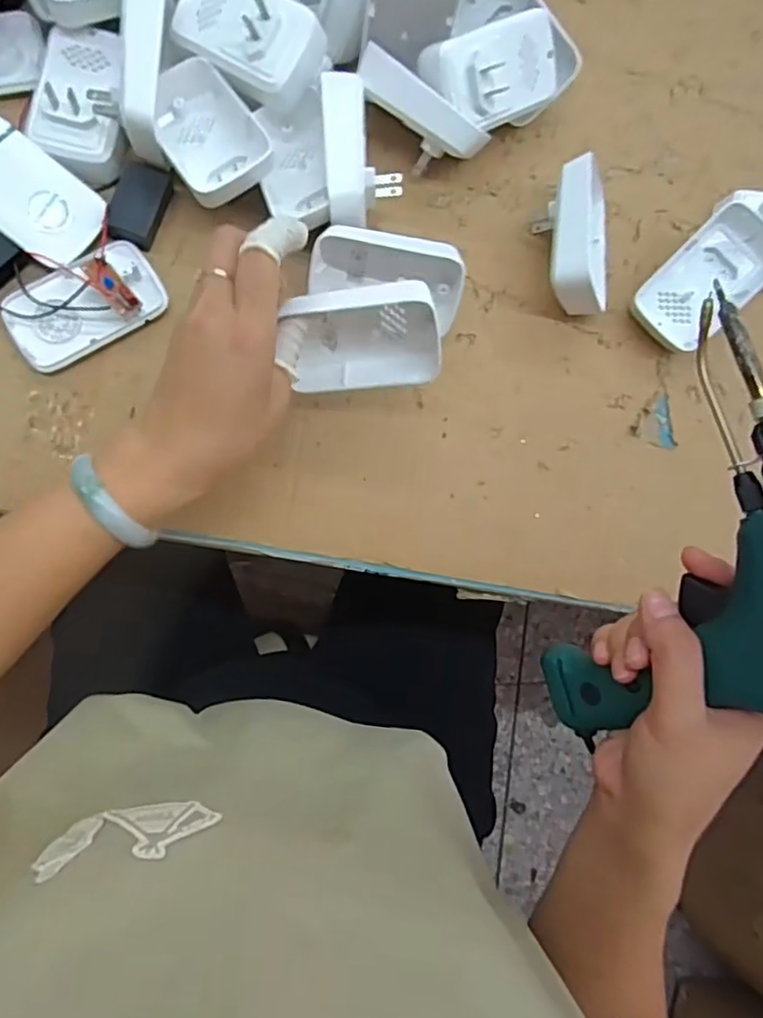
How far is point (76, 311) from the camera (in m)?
0.388
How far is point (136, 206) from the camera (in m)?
0.401
